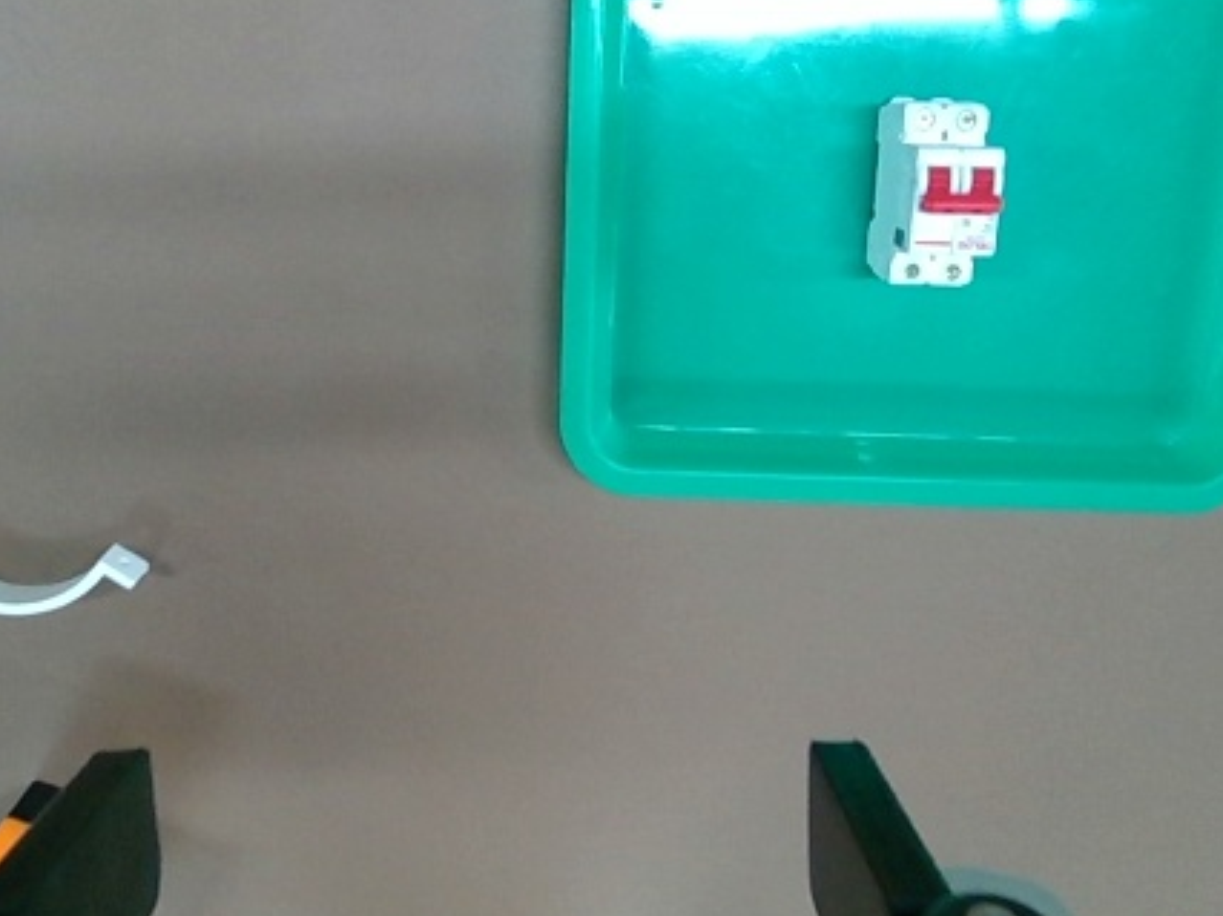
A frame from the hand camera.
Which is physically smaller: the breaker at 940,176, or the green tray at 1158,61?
The breaker
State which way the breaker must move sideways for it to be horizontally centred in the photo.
Left
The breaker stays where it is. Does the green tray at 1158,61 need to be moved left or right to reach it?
Left
